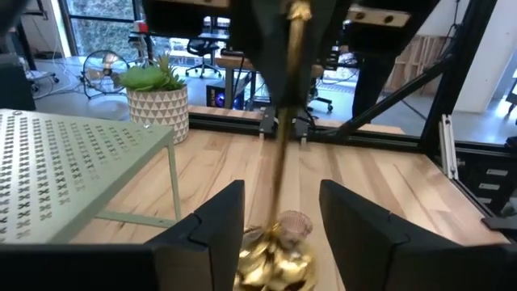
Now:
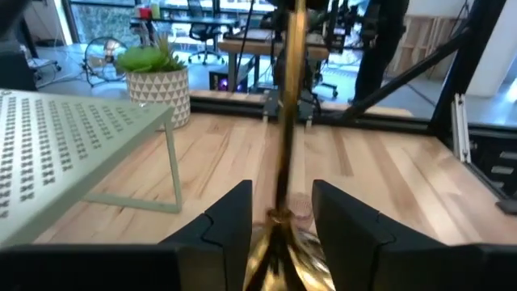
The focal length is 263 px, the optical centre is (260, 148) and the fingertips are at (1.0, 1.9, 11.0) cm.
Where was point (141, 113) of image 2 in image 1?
[146, 134]
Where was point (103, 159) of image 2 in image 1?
[113, 180]
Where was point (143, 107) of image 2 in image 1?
[147, 128]
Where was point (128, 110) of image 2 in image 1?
[133, 131]
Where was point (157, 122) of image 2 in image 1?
[161, 143]
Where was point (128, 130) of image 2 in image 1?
[134, 151]
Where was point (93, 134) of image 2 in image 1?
[102, 155]
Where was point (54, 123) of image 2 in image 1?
[64, 144]
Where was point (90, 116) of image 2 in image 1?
[98, 137]
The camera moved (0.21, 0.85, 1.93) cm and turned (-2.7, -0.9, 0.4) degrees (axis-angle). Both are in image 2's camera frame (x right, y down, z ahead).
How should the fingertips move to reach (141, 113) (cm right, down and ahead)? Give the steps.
Same point in image 1: (146, 134)
Lens distortion: small
With the camera's turn undone = (146, 134) rotated by (2.7, 0.9, -0.4) degrees = (150, 122)
Disparity in x = 150 - 141 = 9 px, too small to triangulate
Depth ≈ 27.9 cm
Right of the camera = (x - centre x) * depth / focal length = (141 - 260) * 27.9 / 263 = -12.6 cm
Down from the camera = (y - centre y) * depth / focal length = (113 - 148) * 27.9 / 263 = -3.7 cm
From the fingertips = (right, down, depth) - fingertips = (-12.6, -3.7, 27.9) - (1.0, 1.9, 11.0) = (-13.6, -5.6, 16.9) cm
Is that point where the fingertips would close? no
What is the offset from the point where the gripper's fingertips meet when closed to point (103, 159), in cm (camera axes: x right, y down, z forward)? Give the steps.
Same point in image 1: (113, 180)
Lens distortion: small
With the camera's turn undone = (113, 180) rotated by (2.7, 0.9, -0.4) degrees = (119, 168)
Disparity in x = 119 - 103 = 16 px
Pixels from centre = 119 - 260 = -141 px
Depth = (focal length * move right - pixels from centre * move ahead) / disparity = (263 * 0.21 - (-141) * 1.93) / 16 = (55.23 - (-272.13)) / 16 = 327.36 / 16 = 20.5 cm
Right of the camera = (x - centre x) * depth / focal length = (103 - 260) * 20.5 / 263 = -12.2 cm
Down from the camera = (y - centre y) * depth / focal length = (159 - 148) * 20.5 / 263 = 0.9 cm
From the fingertips = (right, down, depth) - fingertips = (-12.2, 0.9, 20.5) - (1.0, 1.9, 11.0) = (-13.2, -1.0, 9.5) cm
Is that point where the fingertips would close? no
